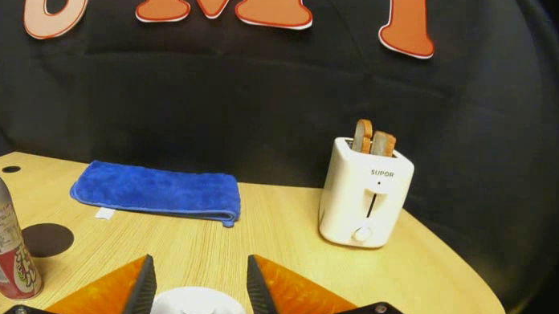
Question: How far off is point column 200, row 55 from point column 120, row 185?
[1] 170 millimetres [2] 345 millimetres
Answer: 2

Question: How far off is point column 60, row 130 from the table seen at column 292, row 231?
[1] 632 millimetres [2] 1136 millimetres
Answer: 1

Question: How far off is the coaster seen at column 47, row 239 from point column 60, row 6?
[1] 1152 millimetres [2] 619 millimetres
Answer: 2

